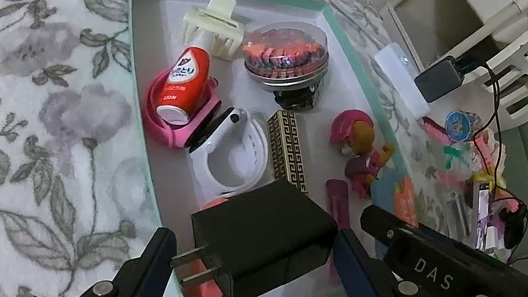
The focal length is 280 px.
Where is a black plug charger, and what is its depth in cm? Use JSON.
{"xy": [270, 234], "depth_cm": 10.8}
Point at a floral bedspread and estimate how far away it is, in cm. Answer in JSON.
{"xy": [18, 185], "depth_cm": 13.4}
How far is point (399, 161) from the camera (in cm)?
26.3
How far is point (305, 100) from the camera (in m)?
0.23
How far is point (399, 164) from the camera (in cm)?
26.3
